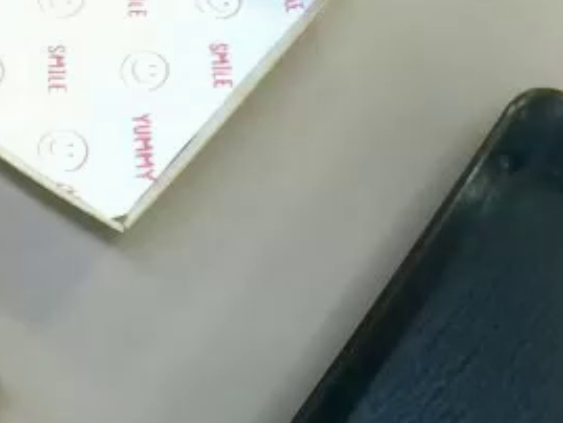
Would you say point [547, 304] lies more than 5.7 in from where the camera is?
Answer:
Yes.
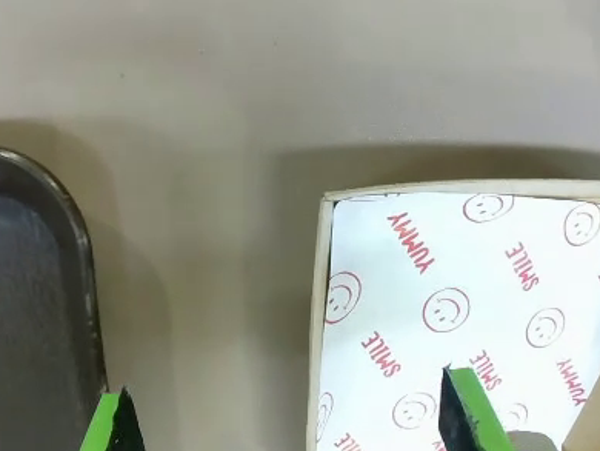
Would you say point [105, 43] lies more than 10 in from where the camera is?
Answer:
No.
